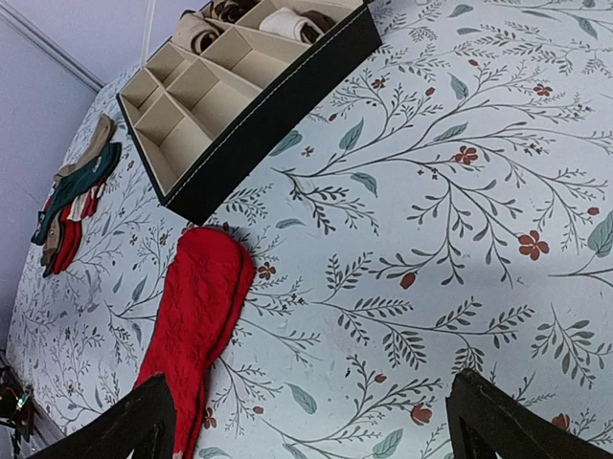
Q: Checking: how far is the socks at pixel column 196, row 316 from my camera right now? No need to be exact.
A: around 23 centimetres
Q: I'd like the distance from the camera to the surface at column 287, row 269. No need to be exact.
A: around 23 centimetres
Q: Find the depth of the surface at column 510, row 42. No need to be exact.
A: around 22 centimetres
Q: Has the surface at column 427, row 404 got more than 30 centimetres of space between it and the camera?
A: no
